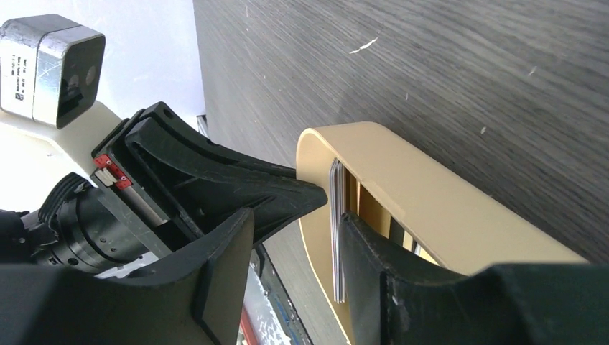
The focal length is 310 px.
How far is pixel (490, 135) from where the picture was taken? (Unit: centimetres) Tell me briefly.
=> Close to 12.2 cm.
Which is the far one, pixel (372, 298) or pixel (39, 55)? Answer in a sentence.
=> Pixel (39, 55) is further.
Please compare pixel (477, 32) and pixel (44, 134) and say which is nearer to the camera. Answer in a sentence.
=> Pixel (477, 32) sits closer.
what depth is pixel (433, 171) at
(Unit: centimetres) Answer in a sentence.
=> That's 12.9 cm.
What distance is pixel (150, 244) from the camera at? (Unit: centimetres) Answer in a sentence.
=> Its depth is about 17.1 cm.
